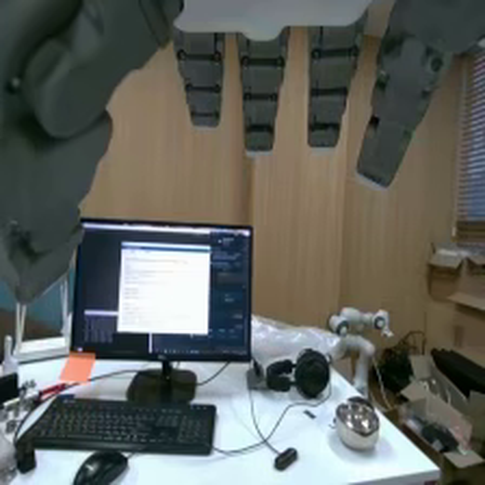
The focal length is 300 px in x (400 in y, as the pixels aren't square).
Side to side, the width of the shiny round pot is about 10.2cm.
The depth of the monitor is 91.7cm.
